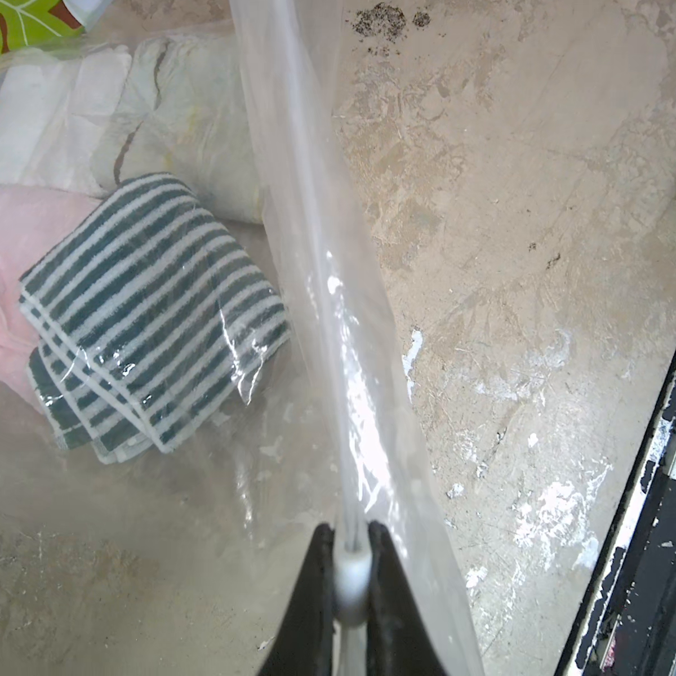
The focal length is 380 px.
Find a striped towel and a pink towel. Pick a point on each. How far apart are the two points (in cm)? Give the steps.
Striped towel: at (152, 308), depth ≈ 30.2 cm
Pink towel: at (21, 219), depth ≈ 35.6 cm
Gap across the image ≈ 17.3 cm
Depth gap = 35.6 − 30.2 = 5.4 cm
Total distance = √(gap across the image² + depth gap²) = √(17.3² + 5.4²) = 18.1 cm
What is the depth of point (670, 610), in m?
0.267
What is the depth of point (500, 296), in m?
0.331
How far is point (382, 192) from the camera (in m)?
0.367
